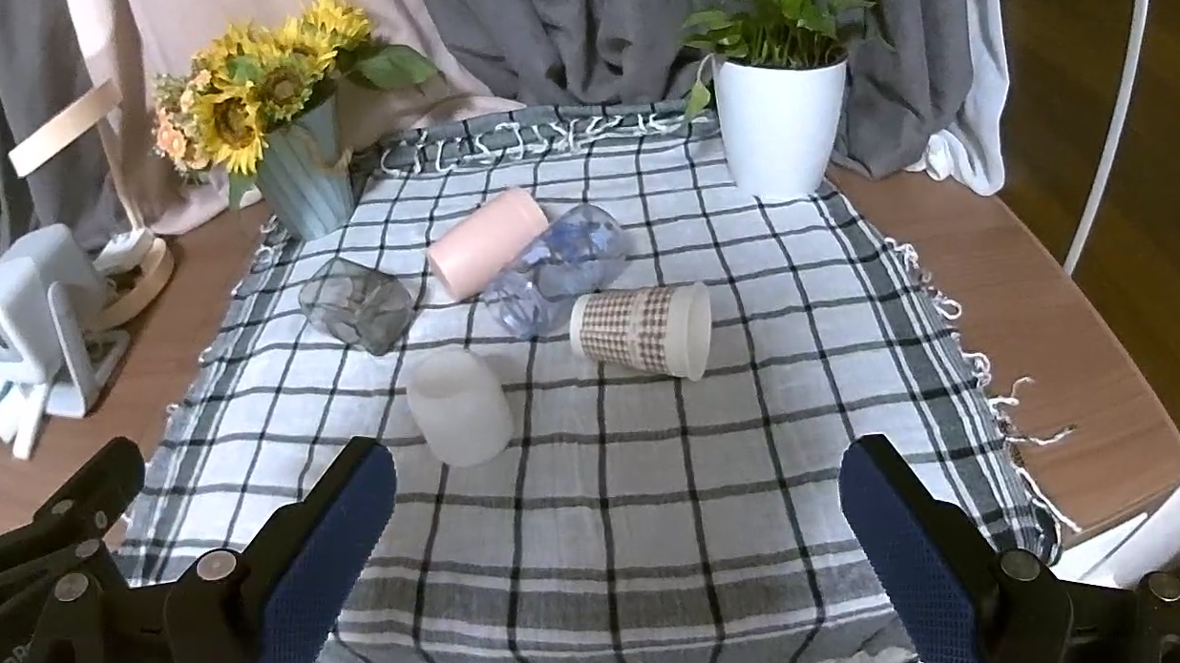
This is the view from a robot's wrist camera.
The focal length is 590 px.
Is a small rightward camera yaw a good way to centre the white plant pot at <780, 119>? yes
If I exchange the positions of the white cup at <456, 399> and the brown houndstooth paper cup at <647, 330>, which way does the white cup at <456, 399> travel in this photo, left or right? right
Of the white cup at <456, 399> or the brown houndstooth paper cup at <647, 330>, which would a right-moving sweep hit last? the brown houndstooth paper cup
